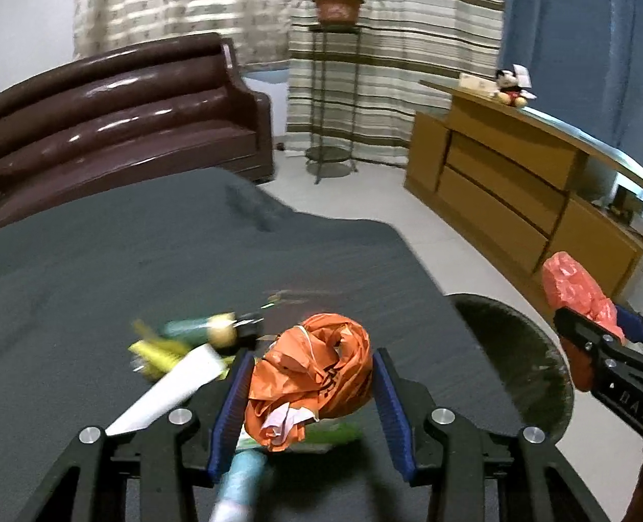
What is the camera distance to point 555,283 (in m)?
0.161

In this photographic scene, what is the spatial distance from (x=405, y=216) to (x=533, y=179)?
715 millimetres

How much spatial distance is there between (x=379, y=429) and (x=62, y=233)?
1.486 ft

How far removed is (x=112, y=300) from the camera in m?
0.227

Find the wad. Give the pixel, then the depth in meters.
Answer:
[314, 378], 0.101 meters

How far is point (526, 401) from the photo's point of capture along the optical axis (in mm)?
330

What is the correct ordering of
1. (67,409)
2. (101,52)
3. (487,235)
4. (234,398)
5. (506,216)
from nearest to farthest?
1. (234,398)
2. (67,409)
3. (506,216)
4. (487,235)
5. (101,52)

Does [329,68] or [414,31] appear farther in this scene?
[329,68]

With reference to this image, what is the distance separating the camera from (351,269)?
272mm

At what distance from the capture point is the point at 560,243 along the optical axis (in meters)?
0.868

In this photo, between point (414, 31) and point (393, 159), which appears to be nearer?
point (414, 31)

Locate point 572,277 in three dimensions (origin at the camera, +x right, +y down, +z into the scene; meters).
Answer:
(0.165, 0.008, 0.158)

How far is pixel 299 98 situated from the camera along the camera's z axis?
1.960 metres

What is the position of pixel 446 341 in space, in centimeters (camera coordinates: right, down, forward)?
(9.2, 5.7, 21.2)

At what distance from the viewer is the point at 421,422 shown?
2.85 inches

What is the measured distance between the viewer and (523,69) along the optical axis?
98.9cm

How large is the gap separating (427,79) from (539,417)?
6.249 ft

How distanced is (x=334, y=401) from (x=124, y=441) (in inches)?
2.69
